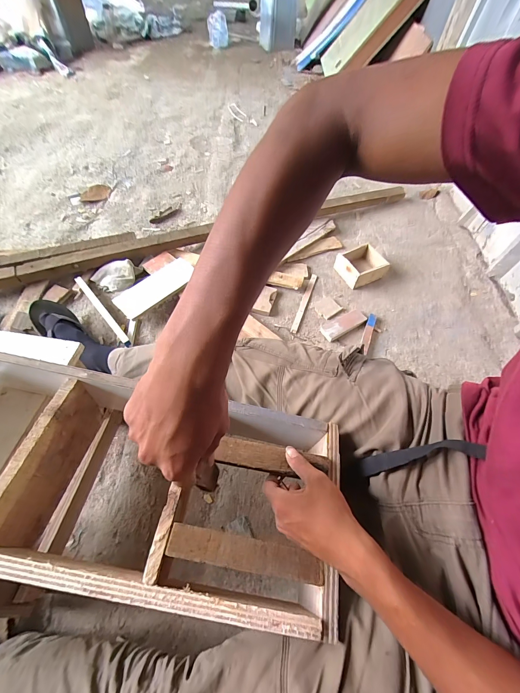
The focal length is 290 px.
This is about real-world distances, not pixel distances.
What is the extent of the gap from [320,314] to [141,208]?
854 mm

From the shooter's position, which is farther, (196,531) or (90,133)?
(90,133)

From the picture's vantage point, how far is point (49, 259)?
3.040ft

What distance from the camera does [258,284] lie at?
0.233m

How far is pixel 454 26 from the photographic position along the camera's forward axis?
1.324 m

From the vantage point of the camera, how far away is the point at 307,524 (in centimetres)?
31.2

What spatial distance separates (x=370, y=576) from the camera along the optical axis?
274 millimetres

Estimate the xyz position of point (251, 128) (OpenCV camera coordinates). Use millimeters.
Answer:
(-48, -1173, 1587)

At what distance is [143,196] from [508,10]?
1526mm

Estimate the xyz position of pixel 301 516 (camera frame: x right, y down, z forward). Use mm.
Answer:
(44, 184, 318)

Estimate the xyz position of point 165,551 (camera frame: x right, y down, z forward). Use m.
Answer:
(-0.103, 0.221, 0.318)

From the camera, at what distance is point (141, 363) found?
2.210ft

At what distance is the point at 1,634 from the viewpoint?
0.491 metres

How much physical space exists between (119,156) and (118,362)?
1201 mm

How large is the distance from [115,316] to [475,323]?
3.768ft

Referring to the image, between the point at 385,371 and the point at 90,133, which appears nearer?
the point at 385,371

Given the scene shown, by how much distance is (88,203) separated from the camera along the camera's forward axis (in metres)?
1.195

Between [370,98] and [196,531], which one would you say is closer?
[370,98]

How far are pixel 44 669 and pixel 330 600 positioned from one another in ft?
1.370

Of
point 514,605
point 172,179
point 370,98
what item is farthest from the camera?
point 172,179

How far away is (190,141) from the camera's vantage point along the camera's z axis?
4.970 ft

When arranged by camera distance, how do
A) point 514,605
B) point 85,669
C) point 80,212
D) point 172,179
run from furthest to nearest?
point 172,179
point 80,212
point 85,669
point 514,605

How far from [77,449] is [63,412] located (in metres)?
0.106
